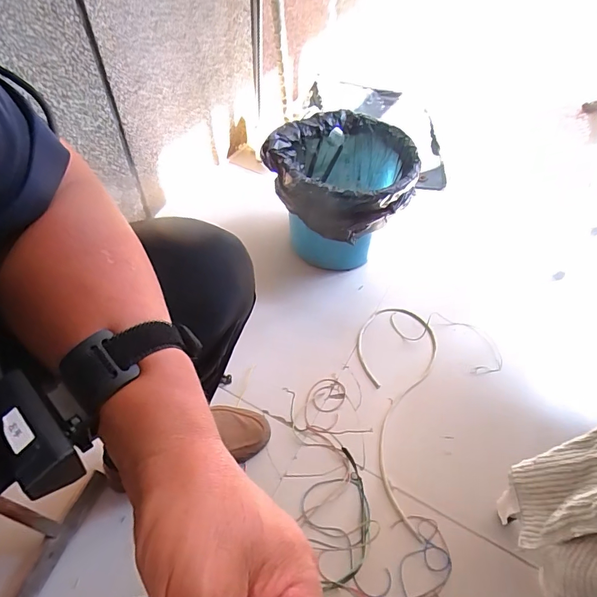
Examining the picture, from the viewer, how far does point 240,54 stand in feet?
3.662

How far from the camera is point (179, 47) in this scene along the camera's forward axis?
3.001ft

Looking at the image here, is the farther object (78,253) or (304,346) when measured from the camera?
(304,346)

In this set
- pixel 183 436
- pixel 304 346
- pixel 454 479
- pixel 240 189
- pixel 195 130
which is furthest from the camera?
pixel 240 189

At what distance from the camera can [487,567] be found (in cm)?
59.8

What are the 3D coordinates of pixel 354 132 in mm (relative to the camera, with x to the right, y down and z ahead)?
(120, -359, 891)

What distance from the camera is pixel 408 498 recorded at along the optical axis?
655 millimetres

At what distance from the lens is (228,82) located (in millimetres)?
1107

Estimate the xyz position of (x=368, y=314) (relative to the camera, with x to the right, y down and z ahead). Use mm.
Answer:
(147, 33, 866)

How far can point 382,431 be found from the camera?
72.5 centimetres

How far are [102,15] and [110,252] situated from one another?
2.330ft

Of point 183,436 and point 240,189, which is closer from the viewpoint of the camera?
point 183,436

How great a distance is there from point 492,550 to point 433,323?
0.397 metres

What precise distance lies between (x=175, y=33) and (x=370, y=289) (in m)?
0.690

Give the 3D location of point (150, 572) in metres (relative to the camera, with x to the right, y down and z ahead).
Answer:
(-0.065, 0.121, 0.181)

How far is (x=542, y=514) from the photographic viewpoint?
1.391 feet

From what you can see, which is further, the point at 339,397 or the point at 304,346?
the point at 304,346

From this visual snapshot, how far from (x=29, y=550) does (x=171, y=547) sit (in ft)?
1.914

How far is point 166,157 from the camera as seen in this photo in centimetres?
103.5

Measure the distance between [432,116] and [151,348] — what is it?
1228 mm

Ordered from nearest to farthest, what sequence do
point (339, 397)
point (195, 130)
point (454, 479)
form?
1. point (454, 479)
2. point (339, 397)
3. point (195, 130)

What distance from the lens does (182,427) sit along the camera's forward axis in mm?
218

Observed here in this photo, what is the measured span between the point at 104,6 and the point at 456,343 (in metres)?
0.904
